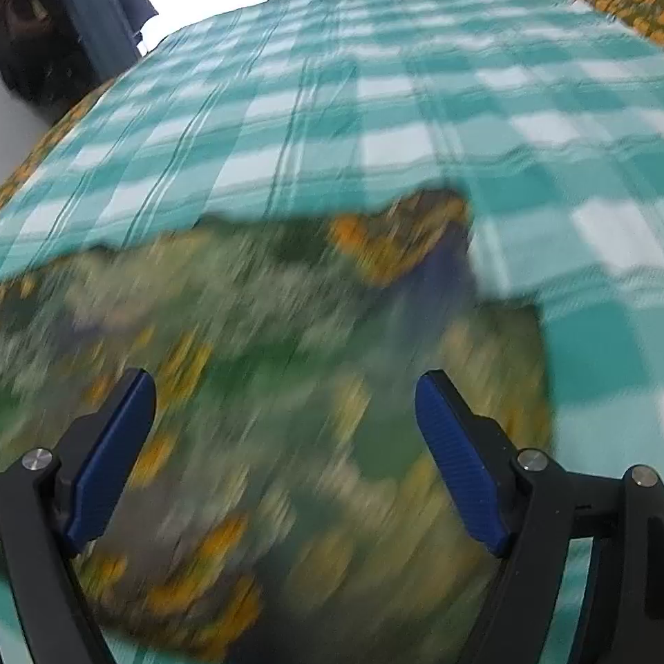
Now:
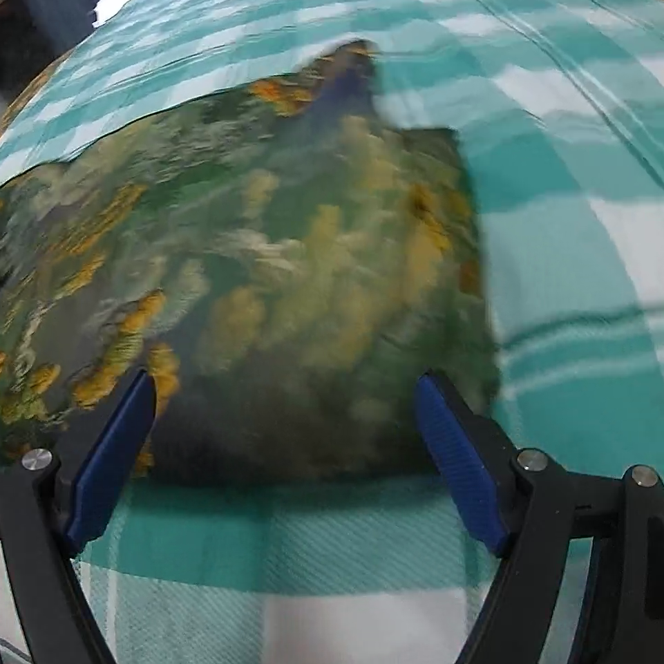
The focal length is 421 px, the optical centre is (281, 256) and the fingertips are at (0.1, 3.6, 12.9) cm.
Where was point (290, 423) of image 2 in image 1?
[364, 650]
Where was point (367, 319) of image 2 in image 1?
[449, 572]
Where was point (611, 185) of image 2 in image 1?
out of view
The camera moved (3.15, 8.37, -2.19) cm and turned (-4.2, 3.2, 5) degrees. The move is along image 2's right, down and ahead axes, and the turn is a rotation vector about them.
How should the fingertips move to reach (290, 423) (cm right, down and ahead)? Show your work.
In image 1: (364, 650)
Lens distortion: too large to triangulate
Estimated depth ≈ 13.8 cm
Right of the camera ≈ 0.3 cm
Down from the camera ≈ 5.8 cm
From the fingertips = (right, down, depth) - fingertips = (0.3, 5.8, 13.8) - (0.1, 3.6, 12.9) = (0.2, 2.2, 0.9) cm
Would closing now pinch that exact spot? no
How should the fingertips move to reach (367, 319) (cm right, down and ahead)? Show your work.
In image 1: (449, 572)
Lens distortion: too large to triangulate
Estimated depth ≈ 14.9 cm
Right of the camera = (x - centre x) × depth / focal length = (367 - 281) × 14.9 / 421 = 3.0 cm
Down from the camera = (y - centre y) × depth / focal length = (319 - 256) × 14.9 / 421 = 2.2 cm
From the fingertips = (right, down, depth) - fingertips = (3.0, 2.2, 14.9) - (0.1, 3.6, 12.9) = (2.9, -1.4, 2.0) cm
Would closing now pinch that exact spot? no
